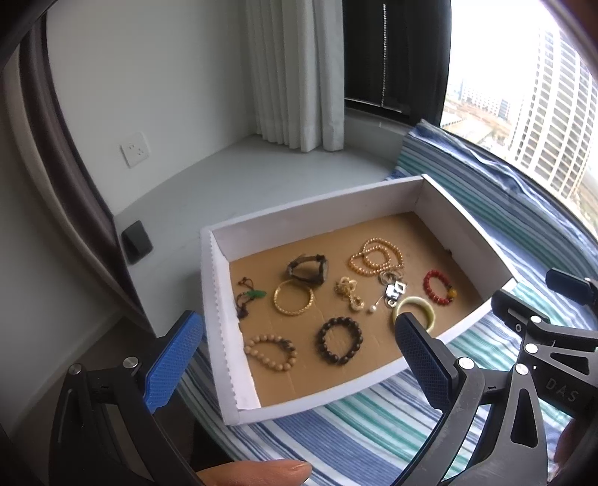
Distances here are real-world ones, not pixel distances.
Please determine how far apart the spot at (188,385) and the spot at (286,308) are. Roughly 20.3 cm
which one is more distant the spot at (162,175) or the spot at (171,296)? The spot at (162,175)
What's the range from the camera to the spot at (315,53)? Roughly 46.5 cm
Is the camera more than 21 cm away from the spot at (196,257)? Yes
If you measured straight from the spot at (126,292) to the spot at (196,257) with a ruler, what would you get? Roughly 39.5 cm
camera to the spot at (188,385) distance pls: Roughly 27.8 cm
